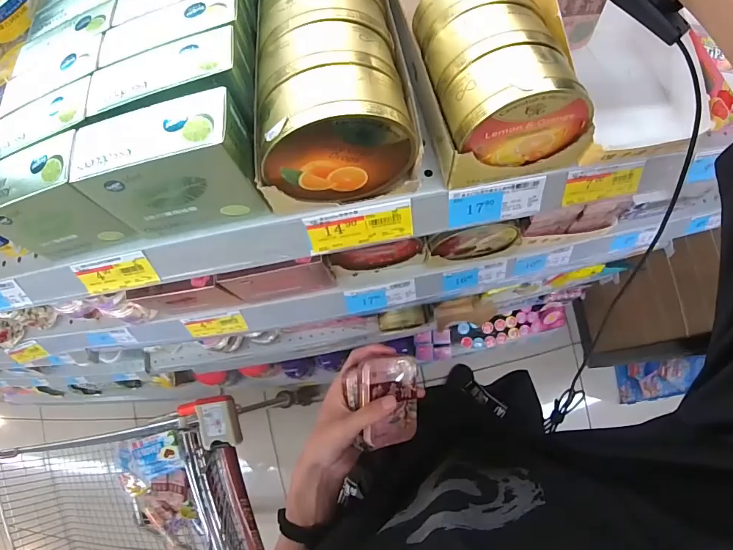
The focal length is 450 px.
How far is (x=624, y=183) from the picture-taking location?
1.113 ft

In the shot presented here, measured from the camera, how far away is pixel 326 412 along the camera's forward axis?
0.455 m

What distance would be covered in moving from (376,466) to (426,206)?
0.389 m

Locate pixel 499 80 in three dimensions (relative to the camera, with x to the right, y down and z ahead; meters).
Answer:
(0.075, -0.111, 0.232)

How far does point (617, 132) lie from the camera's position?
311mm

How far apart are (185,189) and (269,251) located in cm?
11.0

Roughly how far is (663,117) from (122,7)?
1.514 feet

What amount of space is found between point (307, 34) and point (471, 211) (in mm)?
182

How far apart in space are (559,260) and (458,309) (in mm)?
465

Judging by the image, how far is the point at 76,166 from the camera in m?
0.222

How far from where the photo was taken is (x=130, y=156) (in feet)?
0.716

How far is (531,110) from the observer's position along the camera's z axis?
9.38 inches

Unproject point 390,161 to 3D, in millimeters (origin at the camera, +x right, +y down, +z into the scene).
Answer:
(15, -74, 286)

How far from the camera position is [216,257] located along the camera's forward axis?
355 mm

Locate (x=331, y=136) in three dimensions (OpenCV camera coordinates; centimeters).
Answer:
(-2.0, -7.7, 24.3)

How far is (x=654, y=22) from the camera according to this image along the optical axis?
23.0 cm

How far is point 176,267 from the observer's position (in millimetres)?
352
